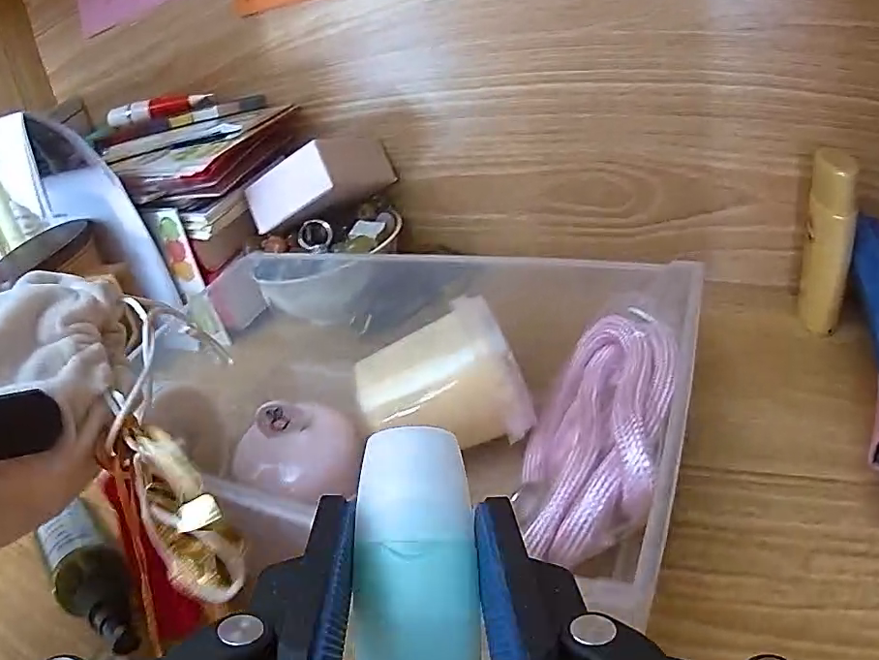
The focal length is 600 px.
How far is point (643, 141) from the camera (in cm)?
31.7
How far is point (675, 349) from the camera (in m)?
0.210
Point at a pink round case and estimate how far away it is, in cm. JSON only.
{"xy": [291, 441], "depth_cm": 24.7}
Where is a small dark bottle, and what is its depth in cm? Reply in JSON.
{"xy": [84, 560], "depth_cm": 22.6}
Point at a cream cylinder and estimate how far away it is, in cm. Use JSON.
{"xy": [439, 376], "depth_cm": 24.3}
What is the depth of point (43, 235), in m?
0.384
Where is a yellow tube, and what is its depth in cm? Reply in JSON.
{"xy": [830, 237], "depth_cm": 24.9}
